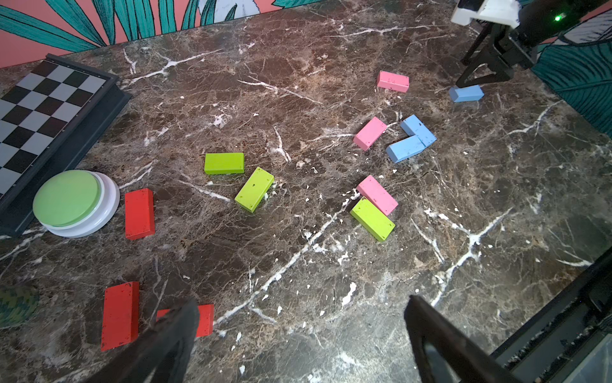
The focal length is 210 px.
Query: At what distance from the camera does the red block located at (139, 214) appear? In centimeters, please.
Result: 28.9cm
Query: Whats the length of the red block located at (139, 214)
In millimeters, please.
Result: 63mm
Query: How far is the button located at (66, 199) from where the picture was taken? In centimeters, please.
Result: 26.9cm
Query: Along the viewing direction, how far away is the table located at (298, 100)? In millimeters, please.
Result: 410mm
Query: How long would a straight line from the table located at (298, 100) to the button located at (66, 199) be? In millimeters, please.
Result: 365mm
